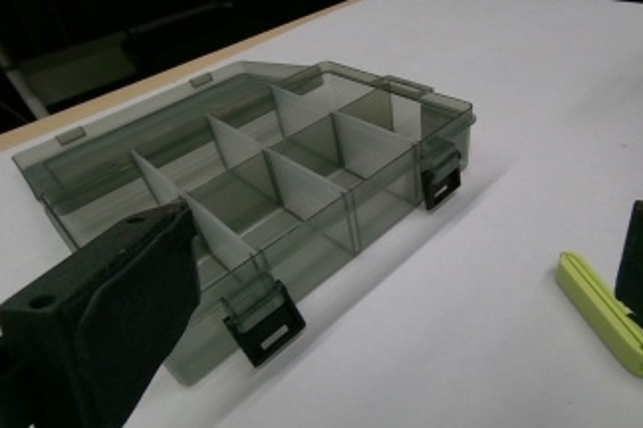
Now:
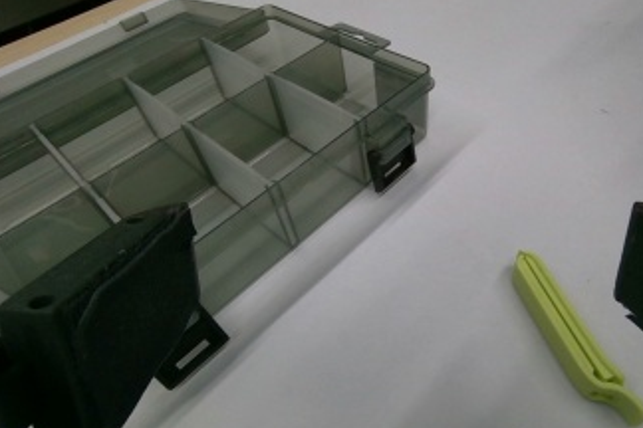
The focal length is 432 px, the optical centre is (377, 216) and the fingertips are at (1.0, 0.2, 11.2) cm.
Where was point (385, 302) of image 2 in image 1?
[443, 298]
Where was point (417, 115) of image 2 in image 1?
[462, 145]
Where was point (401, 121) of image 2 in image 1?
[450, 148]
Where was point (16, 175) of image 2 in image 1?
[112, 195]
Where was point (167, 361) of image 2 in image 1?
[246, 343]
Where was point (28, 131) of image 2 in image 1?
[125, 158]
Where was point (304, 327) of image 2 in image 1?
[371, 318]
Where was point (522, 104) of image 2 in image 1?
[551, 140]
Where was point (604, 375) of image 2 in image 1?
out of view
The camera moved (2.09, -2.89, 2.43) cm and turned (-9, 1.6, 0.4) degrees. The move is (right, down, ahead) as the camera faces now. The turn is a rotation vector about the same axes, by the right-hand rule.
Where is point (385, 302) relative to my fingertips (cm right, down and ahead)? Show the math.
Same point in image 1: (443, 298)
Lens distortion: small
With the camera's turn undone = (443, 298) rotated by (9, -1.6, -0.4) degrees = (430, 229)
Parallax in y = 229 - 302 = -73 px
Pixels from centre = 229 - 216 = 13 px
Depth = (focal length * move down - pixels from centre * move ahead) / parallax = (432 * (-2.89) - 13 * 2.43) / (-73) = (-1248.48 - 31.59) / (-73) = -1280.07 / (-73) = 17.5 cm
Right of the camera = (x - centre x) * depth / focal length = (385 - 377) * 17.5 / 432 = 0.3 cm
Down from the camera = (y - centre y) * depth / focal length = (302 - 216) * 17.5 / 432 = 3.5 cm
From the fingertips = (right, down, depth) - fingertips = (0.3, 3.5, 17.5) - (1.0, 0.2, 11.2) = (-0.7, 3.3, 6.3) cm
Would the fingertips close on that exact spot? no
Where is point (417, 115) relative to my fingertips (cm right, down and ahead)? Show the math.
Same point in image 1: (462, 145)
Lens distortion: small
With the camera's turn undone = (462, 145) rotated by (9, -1.6, -0.4) degrees = (452, 73)
Parallax in y = 73 - 115 = -42 px
Pixels from centre = 73 - 216 = -143 px
Depth = (focal length * move down - pixels from centre * move ahead) / parallax = (432 * (-2.89) - (-143) * 2.43) / (-42) = (-1248.48 - (-347.49)) / (-42) = -900.99 / (-42) = 21.5 cm
Right of the camera = (x - centre x) * depth / focal length = (417 - 377) * 21.5 / 432 = 2.0 cm
Down from the camera = (y - centre y) * depth / focal length = (115 - 216) * 21.5 / 432 = -5.0 cm
From the fingertips = (right, down, depth) - fingertips = (2.0, -5.0, 21.5) - (1.0, 0.2, 11.2) = (1.0, -5.2, 10.3) cm
Would the fingertips close on that exact spot? no
